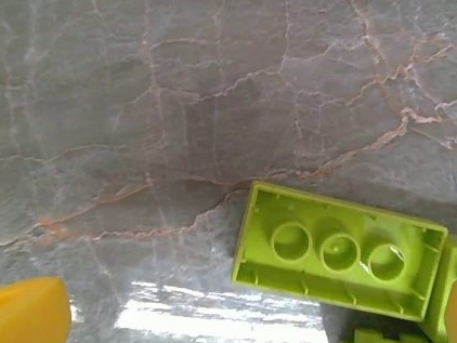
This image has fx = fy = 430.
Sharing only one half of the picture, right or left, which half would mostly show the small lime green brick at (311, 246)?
right
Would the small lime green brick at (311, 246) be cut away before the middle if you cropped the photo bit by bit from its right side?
yes
